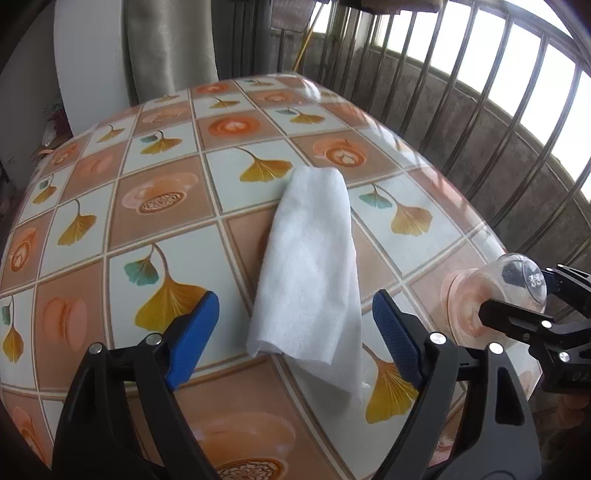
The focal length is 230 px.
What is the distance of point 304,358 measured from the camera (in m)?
0.089

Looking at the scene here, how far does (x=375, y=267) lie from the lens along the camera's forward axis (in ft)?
0.492

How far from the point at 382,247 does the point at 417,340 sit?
0.099 m

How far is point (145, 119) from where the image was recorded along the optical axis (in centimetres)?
26.4

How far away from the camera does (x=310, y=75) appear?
131.0cm

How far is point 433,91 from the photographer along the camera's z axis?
28.36 inches

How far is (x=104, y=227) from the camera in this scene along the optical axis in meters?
0.140

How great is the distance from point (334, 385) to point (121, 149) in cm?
32.8

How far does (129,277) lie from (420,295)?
0.199m

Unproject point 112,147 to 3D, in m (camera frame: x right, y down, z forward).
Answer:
(-0.248, -0.118, 0.213)

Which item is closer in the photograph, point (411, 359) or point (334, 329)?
point (411, 359)

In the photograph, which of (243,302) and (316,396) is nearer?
(316,396)

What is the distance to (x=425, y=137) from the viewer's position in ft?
2.729

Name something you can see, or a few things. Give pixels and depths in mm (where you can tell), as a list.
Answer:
- cup [492,280]
- metal railing [483,98]
- white folded tissue [314,266]: 124 mm
- curtain [170,48]
- tiled-pattern table [166,206]: 161 mm

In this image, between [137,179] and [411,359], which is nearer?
[411,359]

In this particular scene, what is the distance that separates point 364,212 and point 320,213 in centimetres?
5.0

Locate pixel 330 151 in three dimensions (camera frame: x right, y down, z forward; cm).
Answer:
(3.7, -9.2, 23.4)

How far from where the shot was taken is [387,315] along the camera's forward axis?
0.308ft
